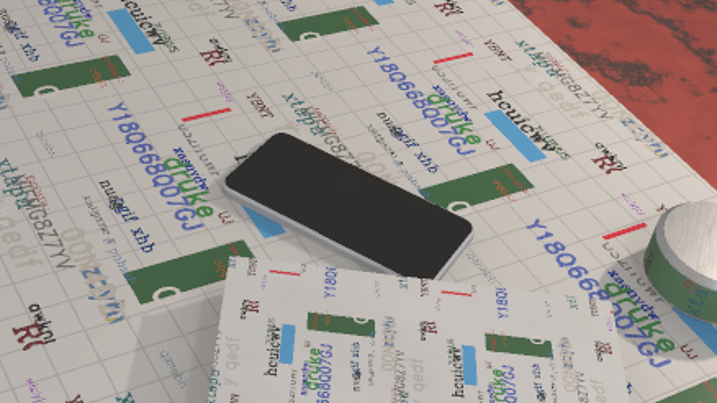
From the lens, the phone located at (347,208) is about 30 in away.
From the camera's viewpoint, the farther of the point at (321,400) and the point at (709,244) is the point at (709,244).
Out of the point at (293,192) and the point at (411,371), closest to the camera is the point at (411,371).
